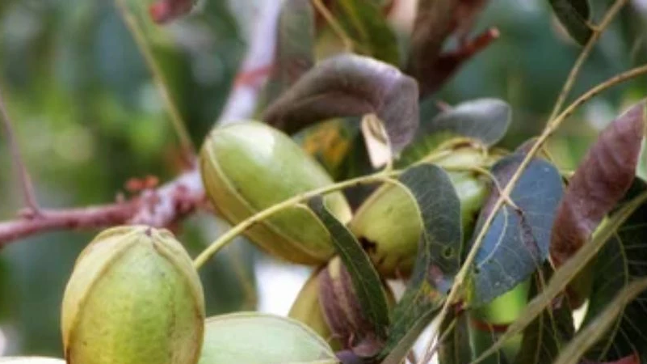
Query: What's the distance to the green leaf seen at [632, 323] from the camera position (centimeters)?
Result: 45.9 cm.
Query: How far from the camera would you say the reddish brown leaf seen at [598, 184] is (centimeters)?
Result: 44.3 cm.
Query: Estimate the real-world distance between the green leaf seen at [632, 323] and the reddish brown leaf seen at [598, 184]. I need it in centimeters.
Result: 3.5 cm.
